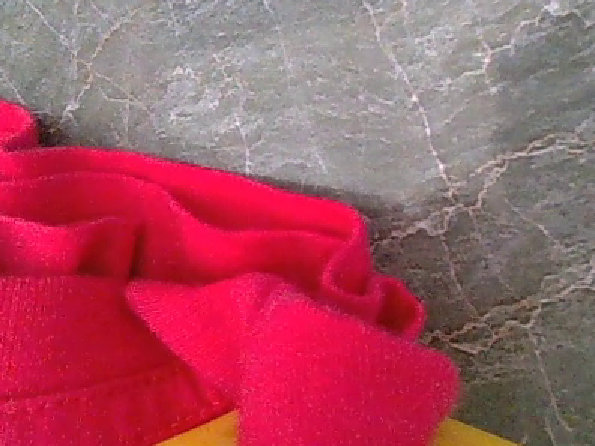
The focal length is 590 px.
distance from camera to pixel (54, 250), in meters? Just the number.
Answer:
0.10
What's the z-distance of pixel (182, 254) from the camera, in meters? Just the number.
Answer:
0.10
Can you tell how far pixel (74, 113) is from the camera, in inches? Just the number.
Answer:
5
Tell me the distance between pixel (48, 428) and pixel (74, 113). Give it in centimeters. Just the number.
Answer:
6
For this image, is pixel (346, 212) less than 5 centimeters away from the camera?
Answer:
no
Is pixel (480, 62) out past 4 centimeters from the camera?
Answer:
yes
